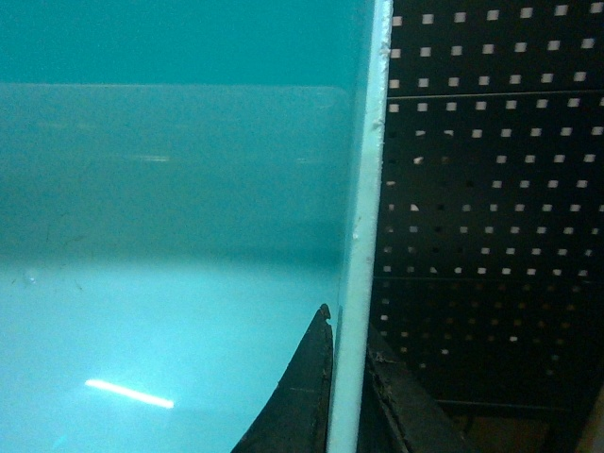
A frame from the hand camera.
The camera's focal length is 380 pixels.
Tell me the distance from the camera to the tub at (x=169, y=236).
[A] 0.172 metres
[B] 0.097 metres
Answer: A
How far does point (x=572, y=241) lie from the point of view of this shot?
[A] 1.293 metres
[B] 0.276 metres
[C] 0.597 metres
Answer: C
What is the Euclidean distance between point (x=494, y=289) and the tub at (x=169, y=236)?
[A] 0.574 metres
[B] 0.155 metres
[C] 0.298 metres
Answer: A
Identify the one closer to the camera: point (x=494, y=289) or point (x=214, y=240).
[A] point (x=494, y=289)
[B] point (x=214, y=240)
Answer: B
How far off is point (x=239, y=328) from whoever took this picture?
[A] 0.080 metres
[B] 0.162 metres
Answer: B
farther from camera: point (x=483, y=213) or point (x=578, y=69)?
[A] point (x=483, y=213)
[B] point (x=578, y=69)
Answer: A
